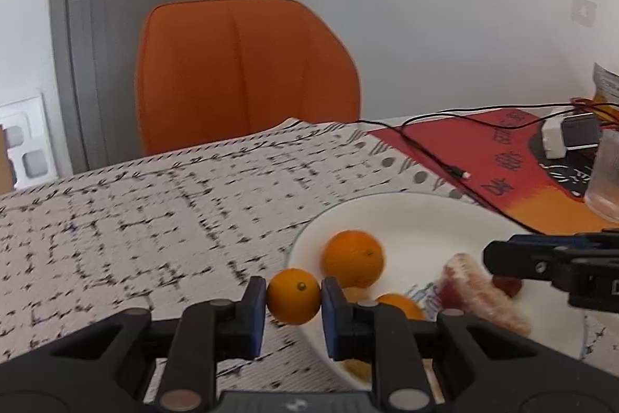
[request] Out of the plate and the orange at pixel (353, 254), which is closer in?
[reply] The orange.
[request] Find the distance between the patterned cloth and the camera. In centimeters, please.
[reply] 31.0 cm.
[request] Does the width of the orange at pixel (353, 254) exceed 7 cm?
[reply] No.
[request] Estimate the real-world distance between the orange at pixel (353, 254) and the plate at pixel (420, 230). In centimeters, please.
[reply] 8.6 cm.
